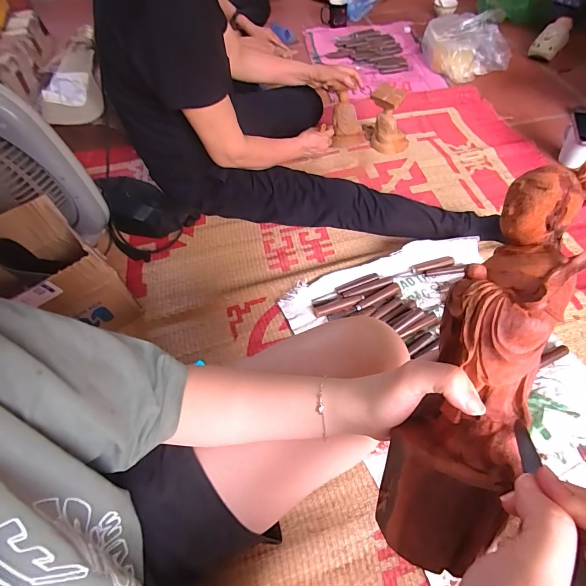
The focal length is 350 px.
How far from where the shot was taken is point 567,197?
0.199 m

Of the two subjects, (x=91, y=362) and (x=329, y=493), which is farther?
(x=329, y=493)

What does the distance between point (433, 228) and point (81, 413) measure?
78.1 cm

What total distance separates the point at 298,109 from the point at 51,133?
72.0 cm

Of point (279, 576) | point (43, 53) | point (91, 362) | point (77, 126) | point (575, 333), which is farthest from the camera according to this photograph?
point (43, 53)

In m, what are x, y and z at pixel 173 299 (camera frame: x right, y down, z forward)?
(-0.267, 0.013, 0.833)

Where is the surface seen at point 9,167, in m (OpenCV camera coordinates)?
(-0.520, -0.234, 0.711)

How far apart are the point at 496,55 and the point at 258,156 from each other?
111.5 centimetres

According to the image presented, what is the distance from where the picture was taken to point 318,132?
0.944 metres

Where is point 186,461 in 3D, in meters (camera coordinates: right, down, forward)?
(-0.103, 0.168, 0.363)

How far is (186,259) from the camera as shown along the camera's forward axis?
90.6 centimetres

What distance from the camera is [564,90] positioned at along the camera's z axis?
1179mm

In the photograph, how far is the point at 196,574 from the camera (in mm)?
378

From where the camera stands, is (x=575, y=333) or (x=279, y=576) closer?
(x=279, y=576)

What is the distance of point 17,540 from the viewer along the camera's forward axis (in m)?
0.220

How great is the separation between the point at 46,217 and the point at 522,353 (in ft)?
2.709

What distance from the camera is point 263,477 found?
0.345 m

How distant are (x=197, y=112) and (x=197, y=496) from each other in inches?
24.77

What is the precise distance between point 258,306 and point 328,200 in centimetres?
30.2

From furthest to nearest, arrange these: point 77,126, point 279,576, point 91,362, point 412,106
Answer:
point 412,106 > point 77,126 > point 279,576 > point 91,362

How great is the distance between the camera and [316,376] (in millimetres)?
302

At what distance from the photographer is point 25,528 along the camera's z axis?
22.2 cm

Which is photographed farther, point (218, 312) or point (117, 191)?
point (117, 191)
